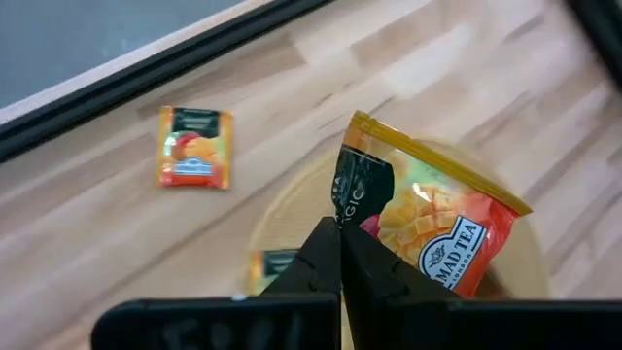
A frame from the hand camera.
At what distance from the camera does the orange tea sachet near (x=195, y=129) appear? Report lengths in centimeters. Roughly 29.6 centimeters
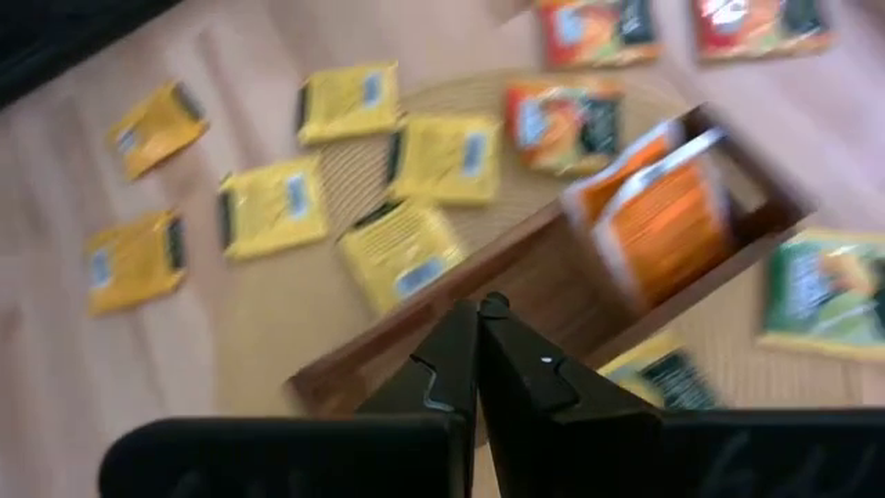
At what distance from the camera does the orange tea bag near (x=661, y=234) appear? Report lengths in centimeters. Roughly 22.2 centimeters
